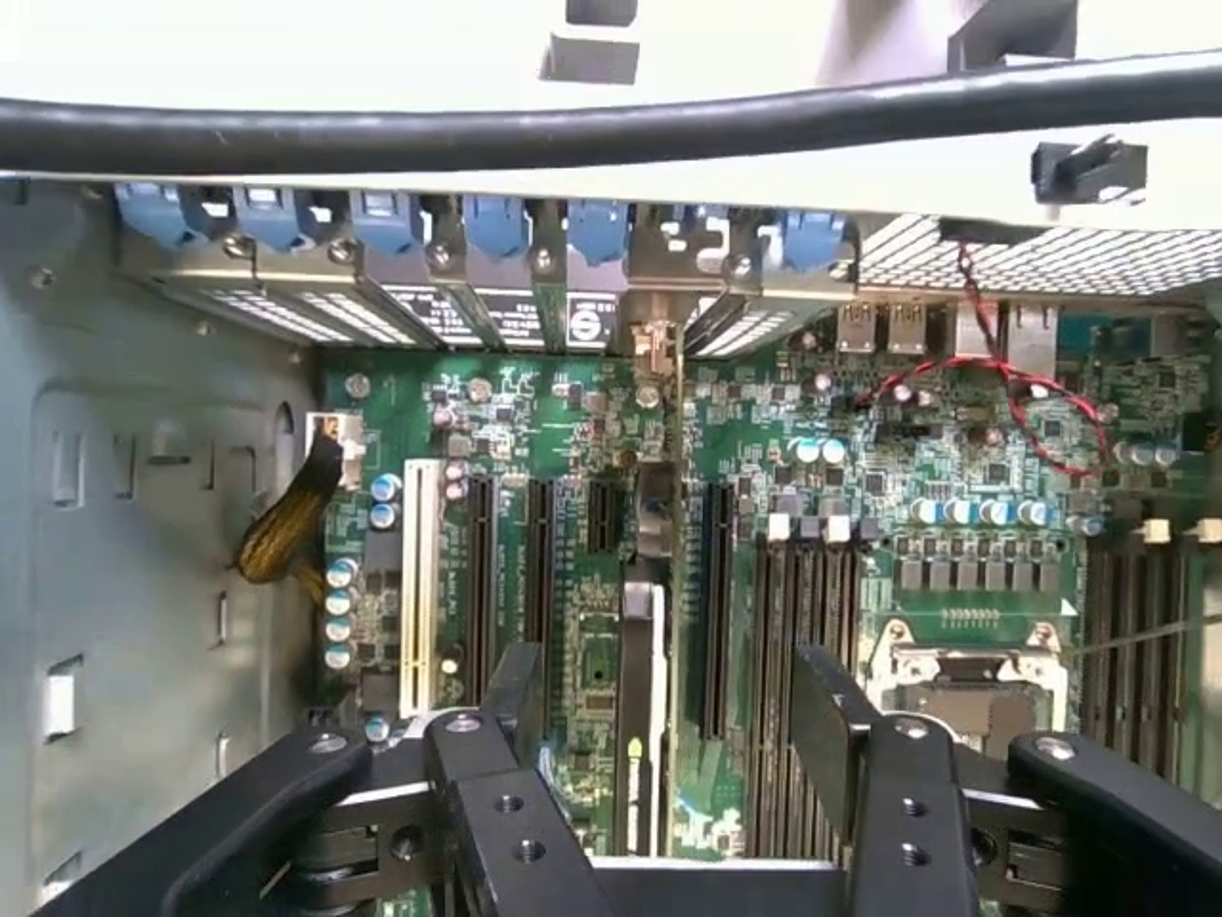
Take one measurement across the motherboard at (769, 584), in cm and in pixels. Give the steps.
Actual span: about 31.1 cm
Opposite edges: (324, 601), (1192, 569)
Apparent span = sqrt((1192 - 324)^2 + (601 - 569)^2) = 869 px
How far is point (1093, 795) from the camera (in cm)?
8.8
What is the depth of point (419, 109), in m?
0.107
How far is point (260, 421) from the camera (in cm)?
22.4
